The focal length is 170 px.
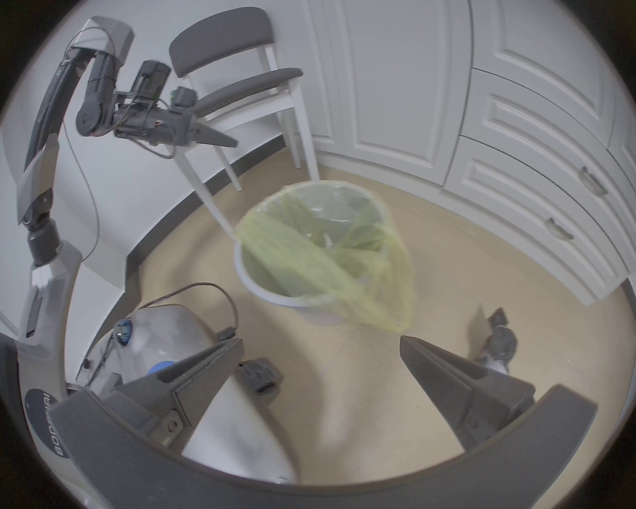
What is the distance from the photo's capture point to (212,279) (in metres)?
0.526

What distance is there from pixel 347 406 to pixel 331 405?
0.032 metres

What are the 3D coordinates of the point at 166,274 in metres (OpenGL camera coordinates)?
(-0.656, -0.084, -0.592)

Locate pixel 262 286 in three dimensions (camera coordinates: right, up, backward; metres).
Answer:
(-0.074, -0.043, -0.223)

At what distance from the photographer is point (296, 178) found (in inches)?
30.55

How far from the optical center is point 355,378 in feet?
1.018

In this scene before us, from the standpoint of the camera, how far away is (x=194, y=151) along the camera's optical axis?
26.65 inches

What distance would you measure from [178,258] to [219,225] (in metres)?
0.241

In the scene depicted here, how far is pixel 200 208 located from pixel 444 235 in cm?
112.7

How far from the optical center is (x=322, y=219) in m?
0.322

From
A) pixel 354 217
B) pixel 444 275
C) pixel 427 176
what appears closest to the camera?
pixel 354 217

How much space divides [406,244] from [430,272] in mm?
109

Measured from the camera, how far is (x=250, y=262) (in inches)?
9.70

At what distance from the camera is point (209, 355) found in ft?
0.202

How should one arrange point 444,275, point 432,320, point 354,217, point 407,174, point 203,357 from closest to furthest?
point 203,357 < point 354,217 < point 432,320 < point 444,275 < point 407,174

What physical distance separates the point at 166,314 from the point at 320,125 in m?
0.788

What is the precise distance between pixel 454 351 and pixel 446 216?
427 mm

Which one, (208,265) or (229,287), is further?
(208,265)

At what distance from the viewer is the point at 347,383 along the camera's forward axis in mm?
307

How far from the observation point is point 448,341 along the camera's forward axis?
12.12 inches

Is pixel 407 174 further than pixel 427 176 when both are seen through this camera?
Yes

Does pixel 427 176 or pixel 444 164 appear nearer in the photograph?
pixel 444 164

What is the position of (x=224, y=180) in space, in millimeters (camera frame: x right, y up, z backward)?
(-548, 436, -877)
